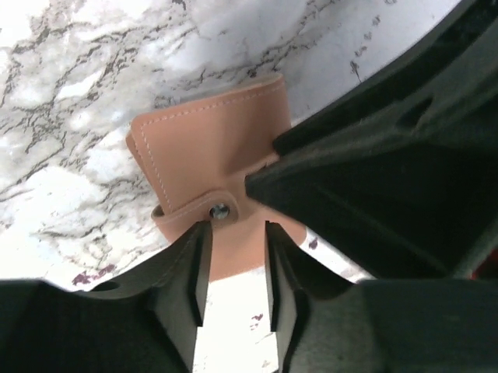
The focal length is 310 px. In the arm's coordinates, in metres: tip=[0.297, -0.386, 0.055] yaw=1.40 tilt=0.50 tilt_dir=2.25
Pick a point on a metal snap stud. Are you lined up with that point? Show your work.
Metal snap stud: pixel (220, 210)
Where the gripper would land: (232, 218)
Gap right in the image ≈ -0.006 m
Gap up in the image ≈ 0.007 m
Image right, in the arm's axes = (cos(yaw), sin(yaw)) = (cos(1.40), sin(1.40)) = (0.170, 0.985)
Image up, in the arm's axes = (-sin(yaw), cos(yaw)) = (-0.985, 0.170)
Move = gap right · image right + gap up · image up = -0.006 · (0.170, 0.985) + 0.007 · (-0.985, 0.170) = (-0.008, -0.005) m
Goal = tip + move = (0.297, -0.386) + (-0.008, -0.005) = (0.289, -0.391) m
Distance to move = √((-0.008)² + (-0.005)²) = 0.009 m
Lined up (within 0.02 m)? 0.009 < 0.02, so yes
